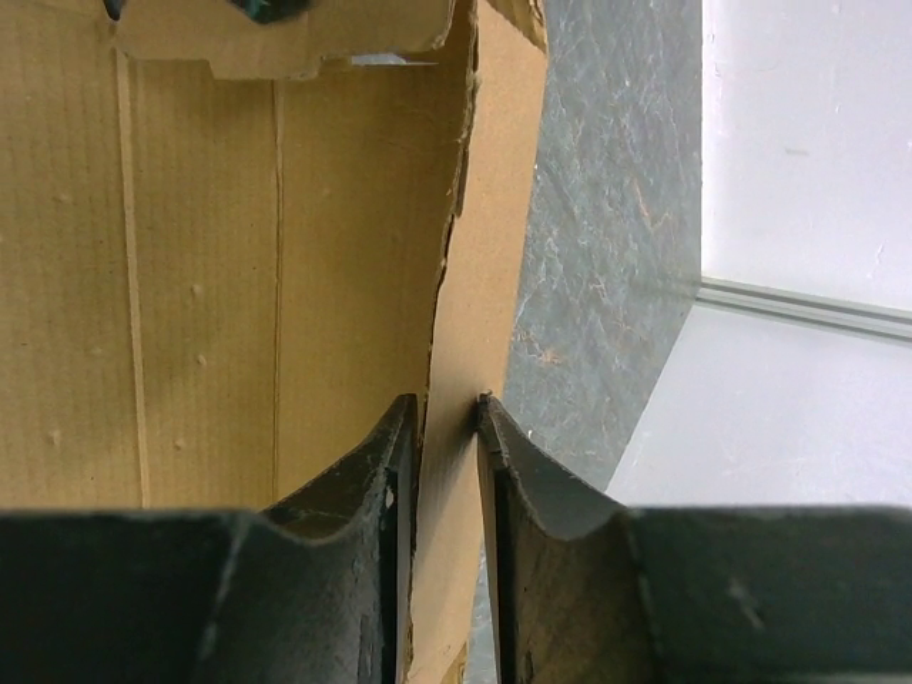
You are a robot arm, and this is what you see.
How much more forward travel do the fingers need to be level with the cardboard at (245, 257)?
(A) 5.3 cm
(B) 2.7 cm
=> A
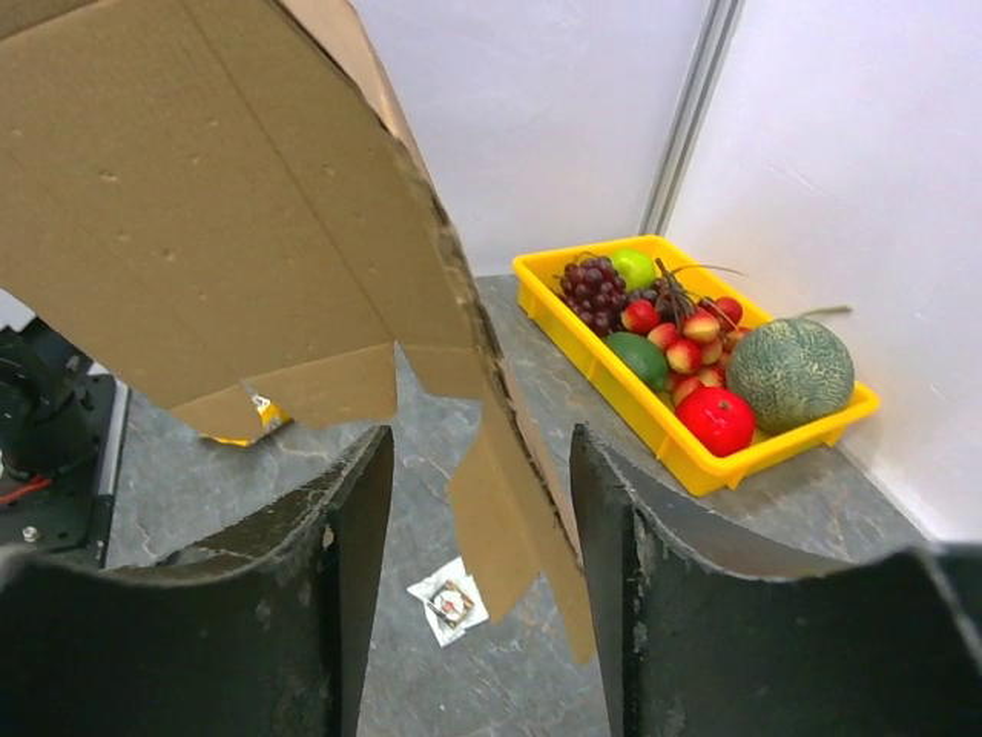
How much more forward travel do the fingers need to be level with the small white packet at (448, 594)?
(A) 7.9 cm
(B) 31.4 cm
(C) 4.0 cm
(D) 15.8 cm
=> A
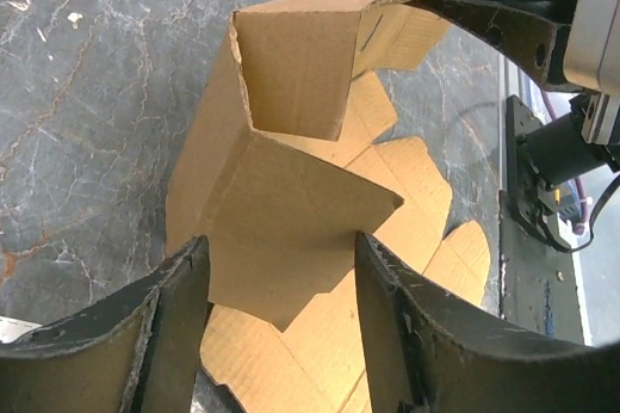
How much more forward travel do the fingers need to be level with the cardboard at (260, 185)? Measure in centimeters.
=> 1.0 cm
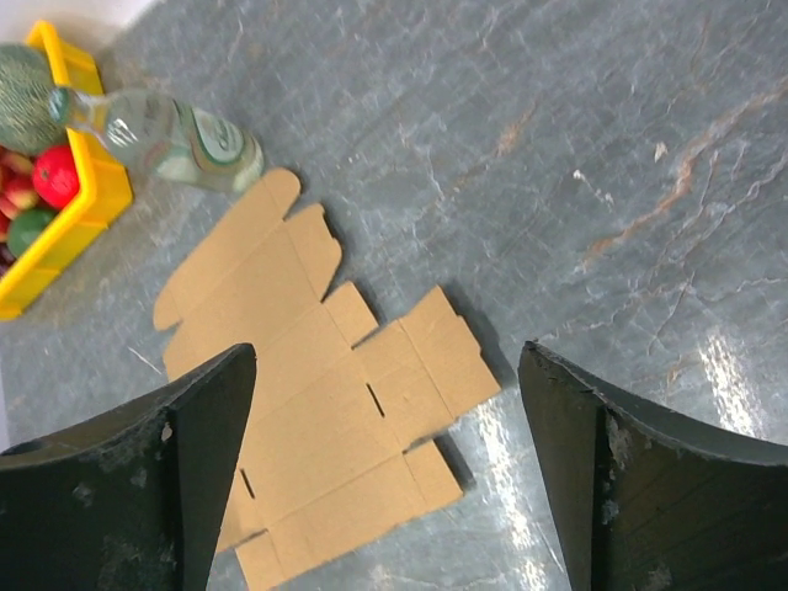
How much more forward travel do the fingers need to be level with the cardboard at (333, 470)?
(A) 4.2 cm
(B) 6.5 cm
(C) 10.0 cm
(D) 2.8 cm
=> B
